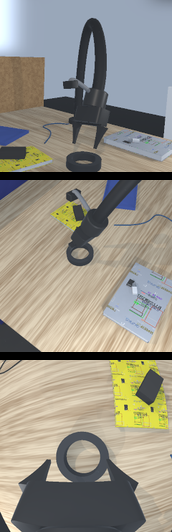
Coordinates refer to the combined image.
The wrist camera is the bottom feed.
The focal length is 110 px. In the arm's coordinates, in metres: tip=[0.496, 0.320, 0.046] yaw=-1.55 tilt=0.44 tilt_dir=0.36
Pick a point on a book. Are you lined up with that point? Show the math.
Book: at (127, 389)
Where the gripper would land: (82, 455)
Offset right in the image ~ 0.104 m
Offset up in the image ~ 0.148 m
Image right, in the arm's axes = (cos(yaw), sin(yaw)) = (cos(-1.55), sin(-1.55)) = (0.021, -1.000)
Image up, in the arm's axes = (-sin(yaw), cos(yaw)) = (1.000, 0.021)
Move = offset right * image right + offset up * image up = 0.104 * (0.021, -1.000) + 0.148 * (1.000, 0.021) = (0.150, -0.101) m
Target = tip + move = (0.496, 0.320) + (0.150, -0.101) = (0.646, 0.219) m
Distance to move = sqrt(0.150**2 + (-0.101)**2) = 0.181 m
Lined up (within 0.02 m)? 0.181 >= 0.02, so no
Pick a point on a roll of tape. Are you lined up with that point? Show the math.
Roll of tape: at (71, 471)
Where the gripper would land: (82, 455)
Offset right in the image ~ -0.023 m
Offset up in the image ~ -0.034 m
Image right, in the arm's axes = (cos(yaw), sin(yaw)) = (cos(-1.55), sin(-1.55)) = (0.021, -1.000)
Image up, in the arm's axes = (-sin(yaw), cos(yaw)) = (1.000, 0.021)
Move = offset right * image right + offset up * image up = -0.023 * (0.021, -1.000) + (-0.034) * (1.000, 0.021) = (-0.034, 0.022) m
Target = tip + move = (0.496, 0.320) + (-0.034, 0.022) = (0.462, 0.342) m
Distance to move = sqrt((-0.034)**2 + 0.022**2) = 0.040 m
Lined up (within 0.02 m)? 0.040 >= 0.02, so no
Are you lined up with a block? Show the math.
Block: at (149, 387)
Where the gripper would land: (82, 455)
Offset right in the image ~ 0.150 m
Offset up in the image ~ 0.145 m
Image right, in the arm's axes = (cos(yaw), sin(yaw)) = (cos(-1.55), sin(-1.55)) = (0.021, -1.000)
Image up, in the arm's axes = (-sin(yaw), cos(yaw)) = (1.000, 0.021)
Move = offset right * image right + offset up * image up = 0.150 * (0.021, -1.000) + 0.145 * (1.000, 0.021) = (0.148, -0.147) m
Target = tip + move = (0.496, 0.320) + (0.148, -0.147) = (0.644, 0.173) m
Distance to move = sqrt(0.148**2 + (-0.147)**2) = 0.209 m
Lined up (within 0.02 m)? 0.209 >= 0.02, so no
